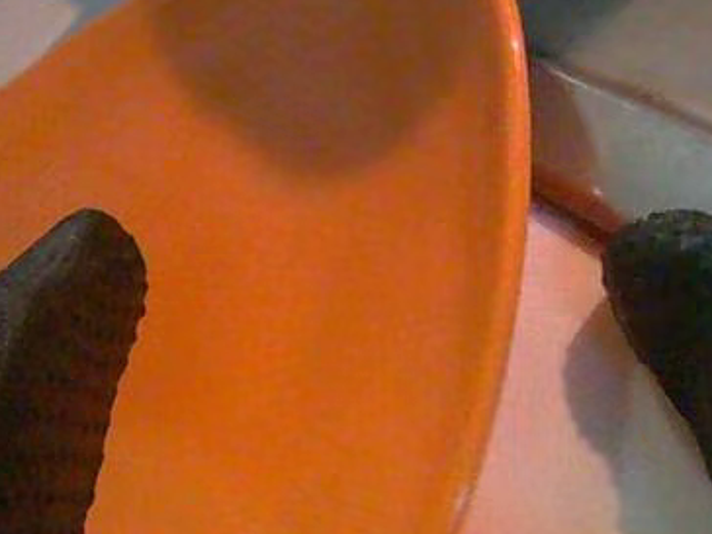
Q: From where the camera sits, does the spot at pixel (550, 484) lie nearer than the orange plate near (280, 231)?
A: Yes.
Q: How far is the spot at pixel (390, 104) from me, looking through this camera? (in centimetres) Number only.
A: 13.0
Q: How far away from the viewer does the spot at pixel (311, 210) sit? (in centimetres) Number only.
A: 14.1
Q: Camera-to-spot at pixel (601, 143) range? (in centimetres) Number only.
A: 12.7
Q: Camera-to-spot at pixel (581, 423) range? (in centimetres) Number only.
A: 11.2
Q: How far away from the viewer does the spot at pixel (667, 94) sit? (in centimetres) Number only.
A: 12.5
